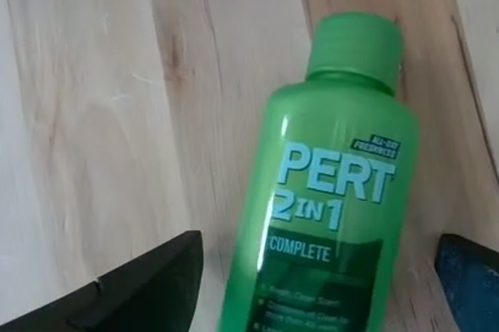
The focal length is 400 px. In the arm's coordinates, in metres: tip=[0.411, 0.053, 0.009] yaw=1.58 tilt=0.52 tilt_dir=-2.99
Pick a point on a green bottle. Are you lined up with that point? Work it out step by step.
Green bottle: at (329, 186)
Going straight down, the gripper lands at: (326, 258)
Error right in the picture ≈ 0.001 m
Error up in the picture ≈ 0.015 m
Picture right, in the arm's axes = (cos(yaw), sin(yaw)) = (cos(1.58), sin(1.58)) = (-0.009, 1.000)
Picture up, in the arm's axes = (-sin(yaw), cos(yaw)) = (-1.000, -0.009)
Move = error right · picture right + error up · picture up = 0.001 · (-0.009, 1.000) + 0.015 · (-1.000, -0.009) = (-0.015, 0.001) m
Target = tip + move = (0.411, 0.053) + (-0.015, 0.001) = (0.396, 0.054) m
Distance to move = √((-0.015)² + 0.001²) = 0.015 m
Lined up (within 0.02 m)? 0.015 < 0.02, so yes
